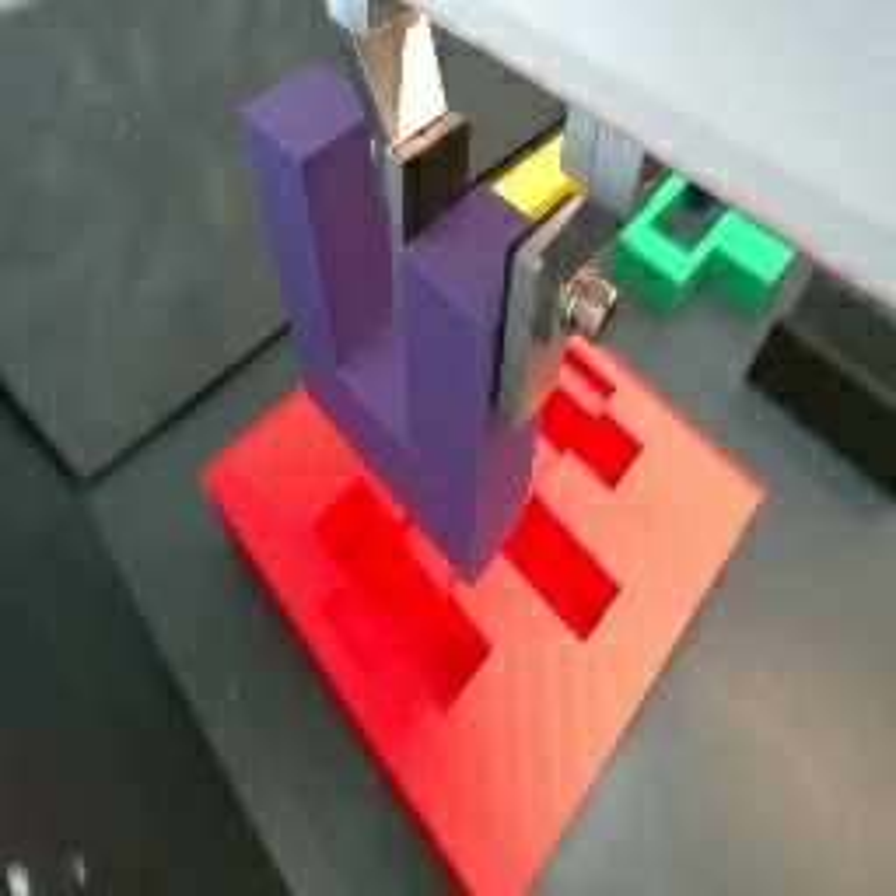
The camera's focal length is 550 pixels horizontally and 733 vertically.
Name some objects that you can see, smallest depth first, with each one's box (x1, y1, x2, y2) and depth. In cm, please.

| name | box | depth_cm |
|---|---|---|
| red board with slots | [206, 350, 763, 896] | 25.7 |
| black rectangular block | [749, 273, 896, 494] | 37.0 |
| green plastic block | [612, 175, 794, 315] | 44.3 |
| yellow plastic block | [494, 136, 584, 220] | 47.2 |

